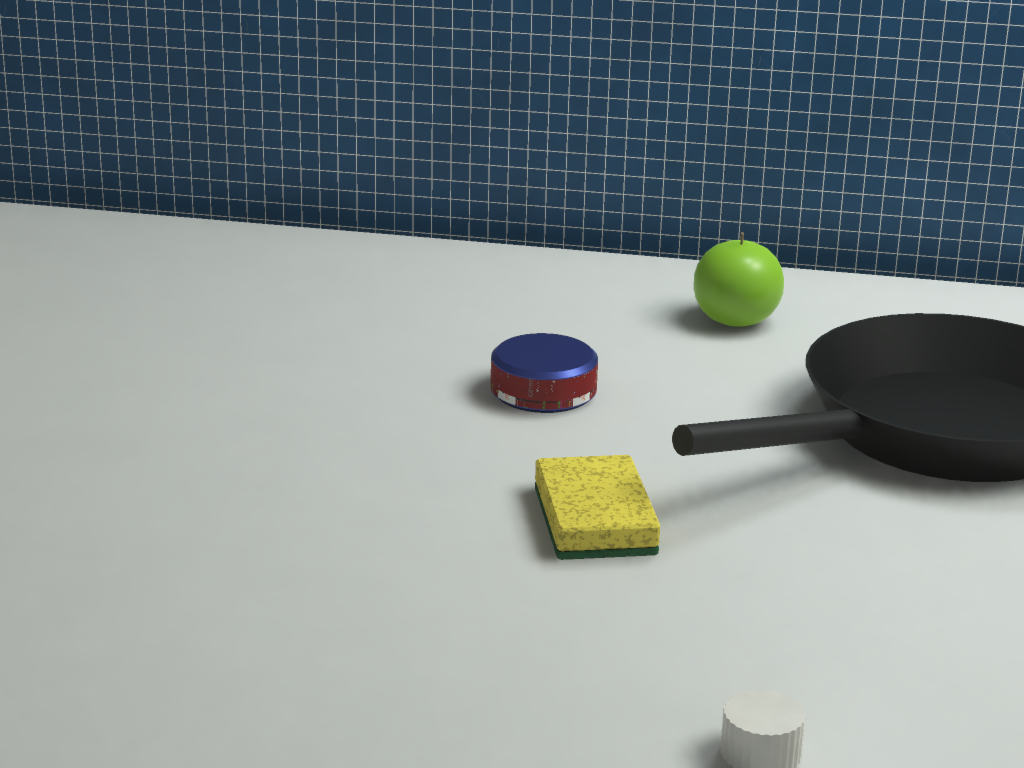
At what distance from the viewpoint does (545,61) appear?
6.113 ft

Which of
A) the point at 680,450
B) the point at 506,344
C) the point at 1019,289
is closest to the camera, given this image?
the point at 680,450

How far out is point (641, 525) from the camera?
1.354 meters

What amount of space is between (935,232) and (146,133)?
2.514ft

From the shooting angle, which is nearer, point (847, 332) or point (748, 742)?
point (748, 742)

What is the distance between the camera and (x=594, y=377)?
157.9 centimetres

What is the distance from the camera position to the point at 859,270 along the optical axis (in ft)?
6.211

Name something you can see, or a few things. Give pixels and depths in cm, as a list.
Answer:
- can (544, 372): 155.2 cm
- sponge (596, 507): 137.5 cm

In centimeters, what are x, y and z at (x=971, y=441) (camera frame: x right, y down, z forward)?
(33.0, 4.1, 143.8)

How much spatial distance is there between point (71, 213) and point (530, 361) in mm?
606

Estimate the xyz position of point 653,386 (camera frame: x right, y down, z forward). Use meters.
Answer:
(0.114, 0.002, 1.617)

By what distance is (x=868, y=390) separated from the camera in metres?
1.609

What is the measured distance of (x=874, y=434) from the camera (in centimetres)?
147.9

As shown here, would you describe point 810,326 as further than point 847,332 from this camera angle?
Yes

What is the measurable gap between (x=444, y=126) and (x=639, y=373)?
0.395 metres

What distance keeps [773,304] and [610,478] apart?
14.09 inches

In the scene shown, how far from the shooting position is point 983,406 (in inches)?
62.47

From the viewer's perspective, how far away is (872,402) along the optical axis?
1.589 metres
